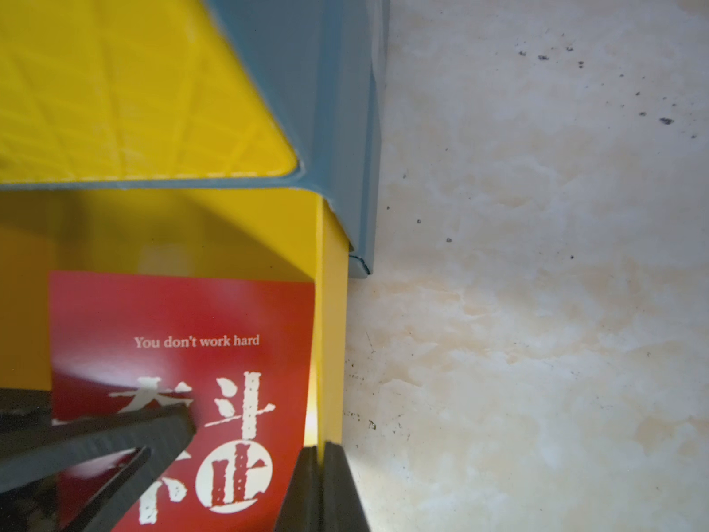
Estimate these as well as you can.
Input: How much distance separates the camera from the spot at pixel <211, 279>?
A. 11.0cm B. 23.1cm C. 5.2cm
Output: A
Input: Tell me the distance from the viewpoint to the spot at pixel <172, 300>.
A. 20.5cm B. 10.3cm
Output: B
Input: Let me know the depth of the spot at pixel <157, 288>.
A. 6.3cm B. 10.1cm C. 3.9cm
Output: B
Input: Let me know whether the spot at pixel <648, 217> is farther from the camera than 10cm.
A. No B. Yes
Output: B
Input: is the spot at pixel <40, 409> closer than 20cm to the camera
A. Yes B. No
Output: A
